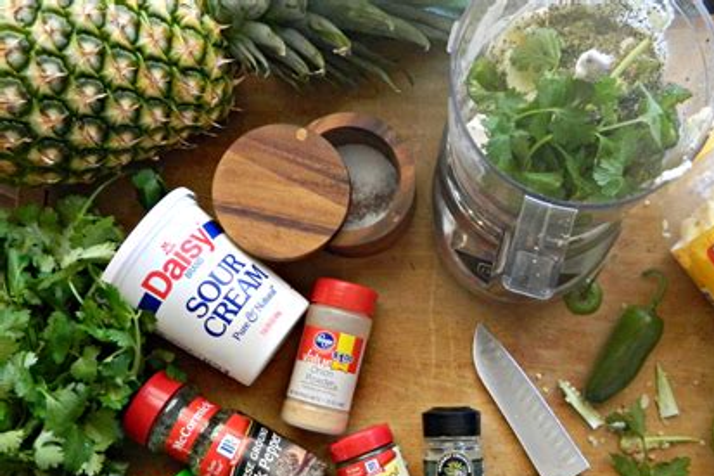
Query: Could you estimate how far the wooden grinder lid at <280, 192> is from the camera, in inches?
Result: 34.3 inches
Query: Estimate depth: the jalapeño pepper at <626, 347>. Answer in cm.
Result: 89.9 centimetres
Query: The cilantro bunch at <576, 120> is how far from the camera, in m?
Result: 0.753 metres
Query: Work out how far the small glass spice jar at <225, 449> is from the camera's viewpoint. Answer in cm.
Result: 88.0 centimetres
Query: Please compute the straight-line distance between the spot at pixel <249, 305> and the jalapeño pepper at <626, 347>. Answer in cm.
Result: 23.9 centimetres
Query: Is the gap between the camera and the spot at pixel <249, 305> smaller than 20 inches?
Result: No
